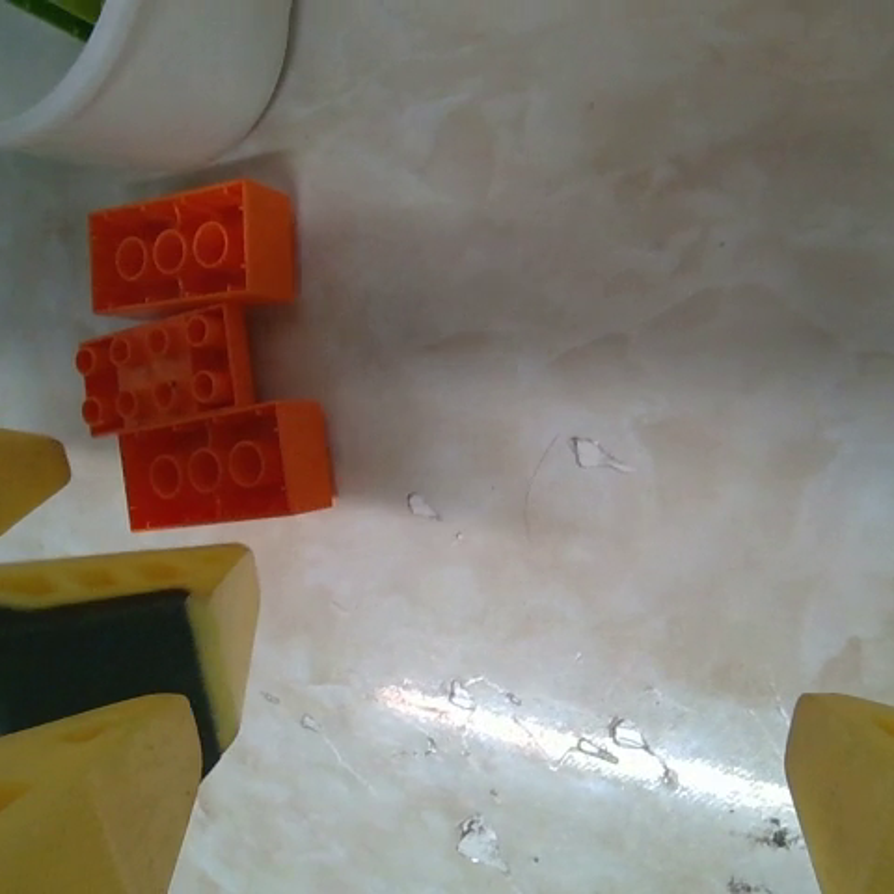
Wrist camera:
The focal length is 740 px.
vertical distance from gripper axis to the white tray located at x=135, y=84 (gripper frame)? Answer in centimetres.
7.7 cm up

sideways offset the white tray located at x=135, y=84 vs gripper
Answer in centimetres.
8.4 cm to the left

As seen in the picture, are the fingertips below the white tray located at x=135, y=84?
yes

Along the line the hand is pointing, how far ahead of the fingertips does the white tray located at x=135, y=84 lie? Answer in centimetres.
12.6 cm

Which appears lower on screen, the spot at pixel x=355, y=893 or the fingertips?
the spot at pixel x=355, y=893

